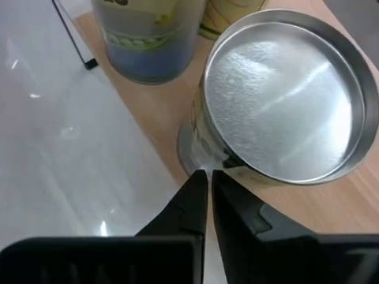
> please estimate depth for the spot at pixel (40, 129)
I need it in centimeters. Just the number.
31.7
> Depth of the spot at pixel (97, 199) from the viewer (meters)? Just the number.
0.308
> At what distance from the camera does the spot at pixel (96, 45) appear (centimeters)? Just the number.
19.5
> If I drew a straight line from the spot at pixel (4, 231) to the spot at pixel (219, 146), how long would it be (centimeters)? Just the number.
29.8
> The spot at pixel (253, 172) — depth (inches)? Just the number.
4.4
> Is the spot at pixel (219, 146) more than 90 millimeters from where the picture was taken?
Yes
